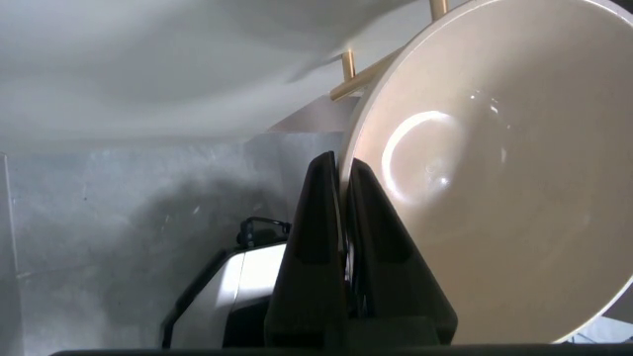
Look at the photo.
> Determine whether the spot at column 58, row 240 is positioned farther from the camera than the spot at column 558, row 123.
Yes
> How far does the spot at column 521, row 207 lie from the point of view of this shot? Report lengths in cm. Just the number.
17.7
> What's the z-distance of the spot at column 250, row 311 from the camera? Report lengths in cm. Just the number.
55.7
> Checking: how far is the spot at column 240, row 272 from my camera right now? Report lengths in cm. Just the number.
53.6
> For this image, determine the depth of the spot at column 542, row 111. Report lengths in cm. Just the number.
16.4
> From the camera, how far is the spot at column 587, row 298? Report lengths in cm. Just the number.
15.3
